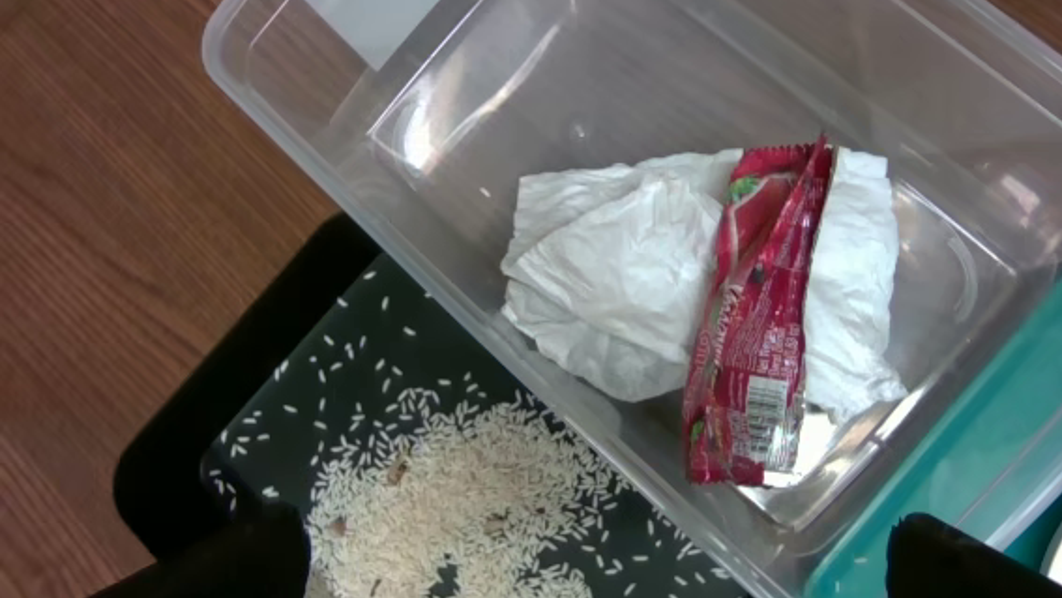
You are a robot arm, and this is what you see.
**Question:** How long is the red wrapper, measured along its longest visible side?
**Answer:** About 12.6 centimetres.

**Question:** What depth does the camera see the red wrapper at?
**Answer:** About 23.9 centimetres.

